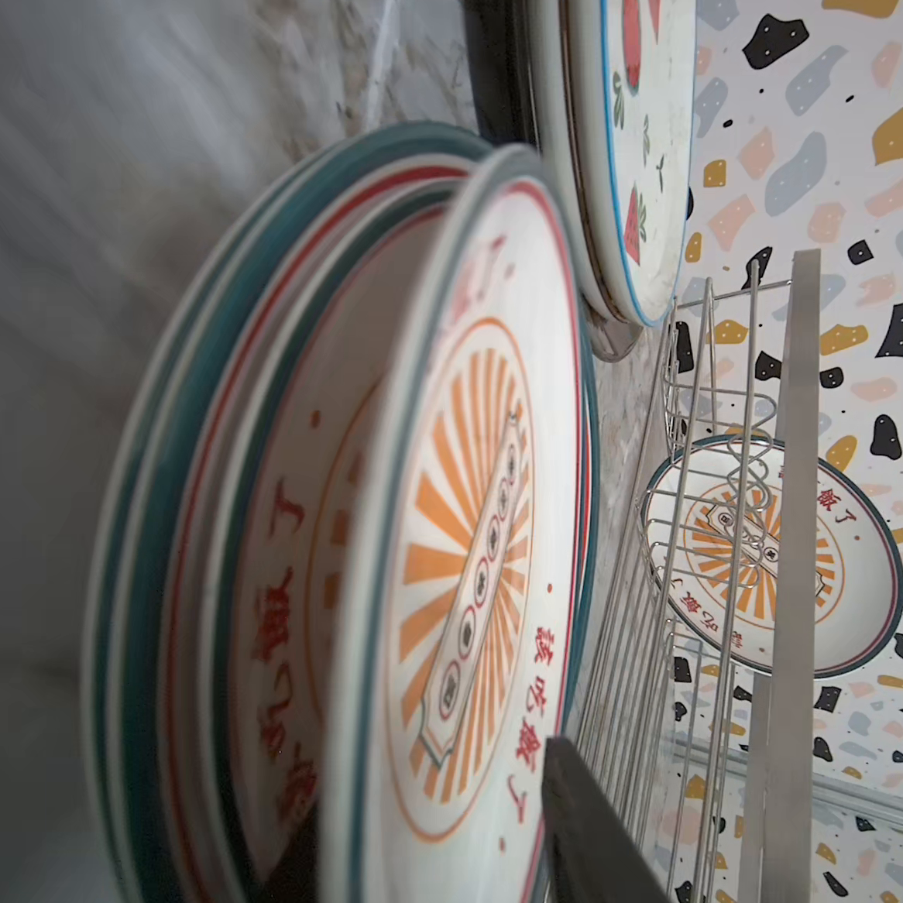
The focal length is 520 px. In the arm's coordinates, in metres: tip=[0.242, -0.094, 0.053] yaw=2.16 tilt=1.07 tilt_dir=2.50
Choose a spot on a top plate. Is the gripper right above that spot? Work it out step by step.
Top plate: pixel (481, 568)
Spot straight below the gripper: (388, 752)
Offset right in the image ~ 0.045 m
Offset up in the image ~ 0.022 m
Image right, in the arm's axes = (cos(yaw), sin(yaw)) = (cos(2.16), sin(2.16)) = (-0.556, 0.831)
Image up, in the arm's axes = (-sin(yaw), cos(yaw)) = (-0.831, -0.556)
Move = offset right * image right + offset up * image up = 0.045 * (-0.556, 0.831) + 0.022 * (-0.831, -0.556) = (-0.043, 0.025) m
New position = tip + move = (0.242, -0.094) + (-0.043, 0.025) = (0.199, -0.069) m
Length of the move = sqrt((-0.043)**2 + 0.025**2) = 0.050 m
Lined up (within 0.02 m)? 0.050 >= 0.02, so no
